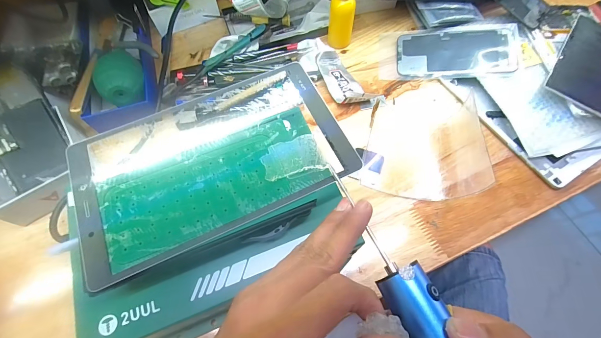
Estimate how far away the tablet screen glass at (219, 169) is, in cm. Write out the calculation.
Edge pixels: (77, 226), (332, 113)
Physical size ≈ 21.6 cm
Apparent size = √((332 - 77)² + (226 - 113)²) = 279 px
Focal length ≈ 290 px
Depth = focal length × physical size / apparent size = 290 × 21.6 / 279 = 22.5 cm
